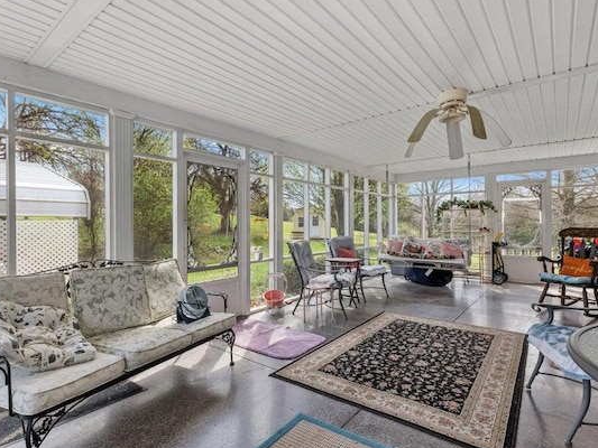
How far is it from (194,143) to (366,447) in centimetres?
380

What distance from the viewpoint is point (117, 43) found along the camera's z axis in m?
2.54

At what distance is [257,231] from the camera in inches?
207

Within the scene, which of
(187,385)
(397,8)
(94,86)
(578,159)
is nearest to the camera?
(397,8)

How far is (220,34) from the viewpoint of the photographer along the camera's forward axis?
2.42m

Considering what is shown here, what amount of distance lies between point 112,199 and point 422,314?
433 cm

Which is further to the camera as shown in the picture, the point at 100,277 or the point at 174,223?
the point at 174,223

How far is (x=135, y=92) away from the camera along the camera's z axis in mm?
3519

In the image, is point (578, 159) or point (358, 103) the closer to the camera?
point (358, 103)

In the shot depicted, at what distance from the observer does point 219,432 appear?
2.15 meters

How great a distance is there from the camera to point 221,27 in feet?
7.68

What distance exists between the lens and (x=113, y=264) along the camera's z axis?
3.33 meters

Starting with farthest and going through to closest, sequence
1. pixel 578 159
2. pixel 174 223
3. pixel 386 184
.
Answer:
pixel 386 184 → pixel 578 159 → pixel 174 223

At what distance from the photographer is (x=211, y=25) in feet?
7.60

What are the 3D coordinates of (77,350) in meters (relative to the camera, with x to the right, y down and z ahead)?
(-1.47, 0.84, 2.21)

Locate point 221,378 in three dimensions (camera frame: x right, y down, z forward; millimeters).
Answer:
(-679, 1353, 2915)

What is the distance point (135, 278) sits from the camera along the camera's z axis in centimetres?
316

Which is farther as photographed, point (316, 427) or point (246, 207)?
point (246, 207)

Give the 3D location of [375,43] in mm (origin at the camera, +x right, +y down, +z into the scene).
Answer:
(580, -1377, 2547)

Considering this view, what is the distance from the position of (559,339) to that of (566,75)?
2319 millimetres

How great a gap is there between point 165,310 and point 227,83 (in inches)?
91.4

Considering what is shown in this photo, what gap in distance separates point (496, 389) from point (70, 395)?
3.03 metres

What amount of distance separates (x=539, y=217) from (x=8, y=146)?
901cm
